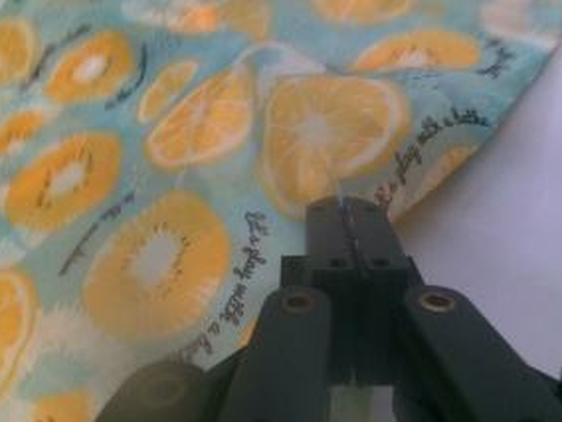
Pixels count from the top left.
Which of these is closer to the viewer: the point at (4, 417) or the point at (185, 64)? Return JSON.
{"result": "point at (4, 417)"}

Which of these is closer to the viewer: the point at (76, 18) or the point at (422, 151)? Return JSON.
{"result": "point at (422, 151)"}

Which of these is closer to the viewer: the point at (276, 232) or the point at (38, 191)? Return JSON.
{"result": "point at (276, 232)"}

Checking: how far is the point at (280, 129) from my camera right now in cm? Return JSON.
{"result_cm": 13.9}

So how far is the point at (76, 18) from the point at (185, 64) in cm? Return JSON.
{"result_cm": 7.9}

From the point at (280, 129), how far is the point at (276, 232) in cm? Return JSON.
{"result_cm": 4.2}

